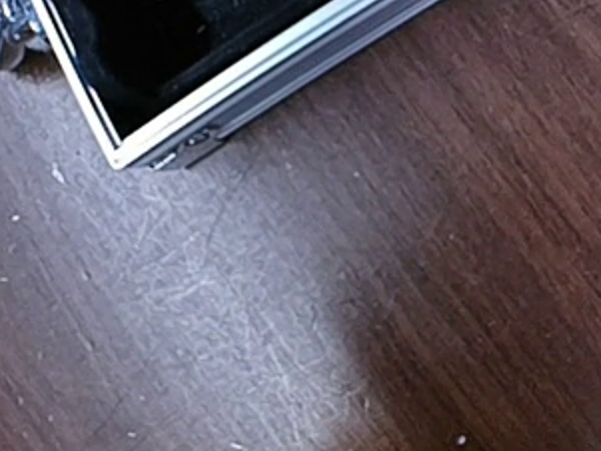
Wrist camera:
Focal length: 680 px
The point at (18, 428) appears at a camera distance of 195 millimeters.
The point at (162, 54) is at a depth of 152 millimeters.
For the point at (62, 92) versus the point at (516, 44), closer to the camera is the point at (516, 44).
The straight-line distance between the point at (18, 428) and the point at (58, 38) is 123 millimeters.
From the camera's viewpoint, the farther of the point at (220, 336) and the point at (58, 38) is the point at (220, 336).
